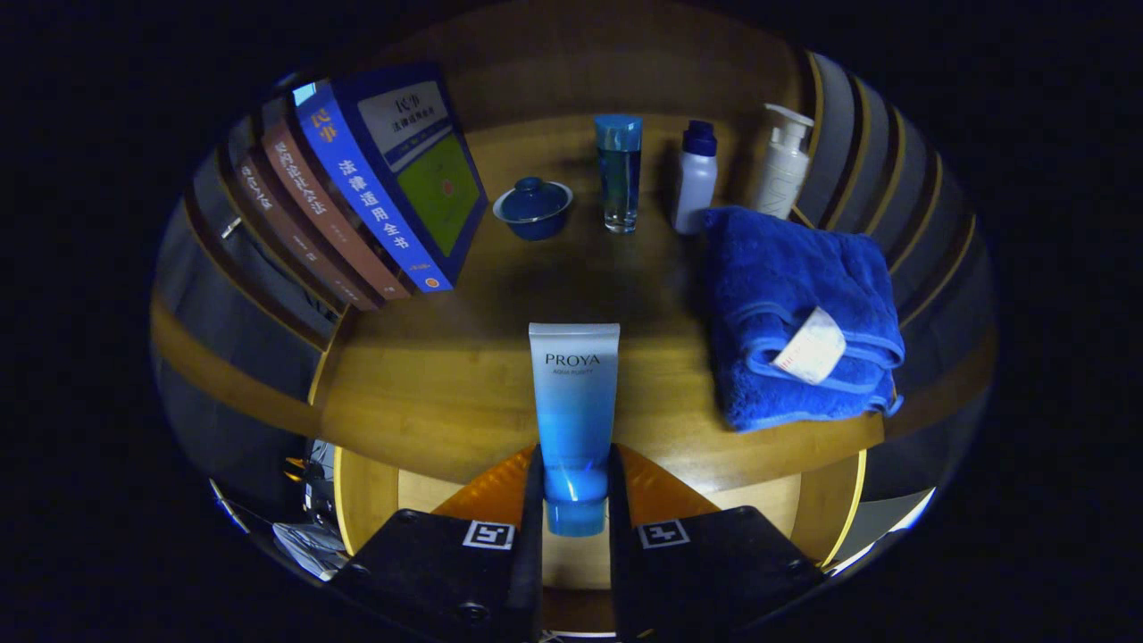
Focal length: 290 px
Exchanging the blue tube with the pump bottle at (x=783, y=165), does the blue tube travel toward the image's left or right side? Right.
Would the horizontal pixel coordinate of the centre be smaller than that of the folded blue towel at (x=799, y=313)? Yes.
If the robot turns its camera a little to the right, does the pump bottle at (x=783, y=165) move toward the middle of the view? Yes.
If the camera may only move in a straight line, which of the blue tube or the white bottle at (x=695, y=179) is the longer trip to bump? The white bottle.
In a camera frame with z pointing forward, is the z-offset from the white bottle at (x=695, y=179) to the blue tube negative or positive? Negative.
Is the part of the folded blue towel at (x=799, y=313) lost if only the right half of the frame is kept? No.
